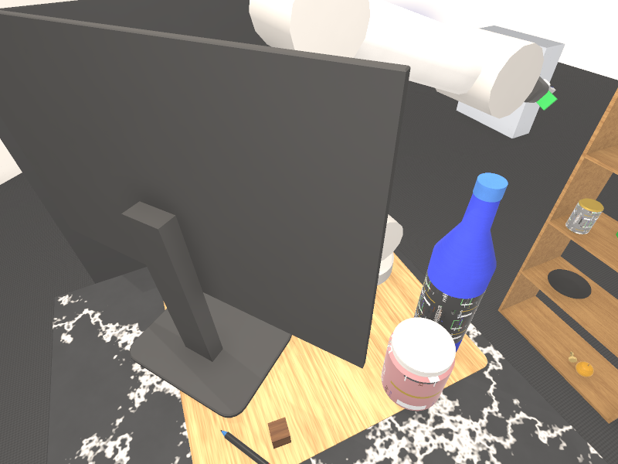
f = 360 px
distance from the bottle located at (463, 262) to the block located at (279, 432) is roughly 31.2 cm
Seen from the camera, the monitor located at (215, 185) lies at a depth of 32.1 cm.
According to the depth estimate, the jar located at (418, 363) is 43.4 cm from the camera.
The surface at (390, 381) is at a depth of 48.4 cm.
